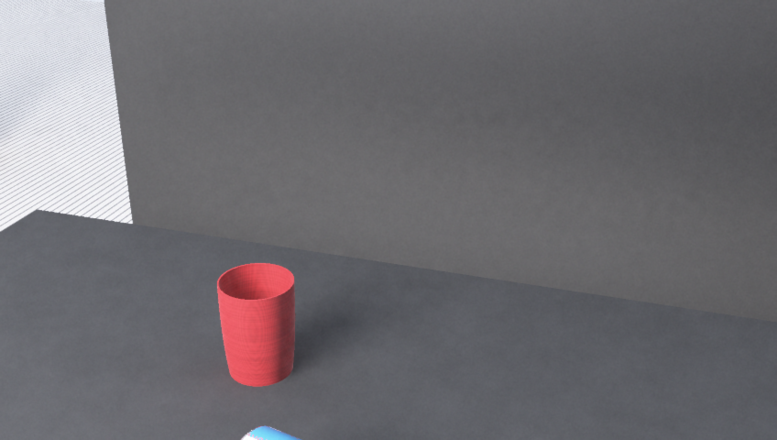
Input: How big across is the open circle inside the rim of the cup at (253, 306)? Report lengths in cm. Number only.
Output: 7.4
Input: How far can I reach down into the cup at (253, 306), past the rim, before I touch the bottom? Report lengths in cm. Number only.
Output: 10.0
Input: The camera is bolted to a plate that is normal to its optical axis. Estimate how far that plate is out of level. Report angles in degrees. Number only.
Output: 65
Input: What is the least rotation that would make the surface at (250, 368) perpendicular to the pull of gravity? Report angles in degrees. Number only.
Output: 85
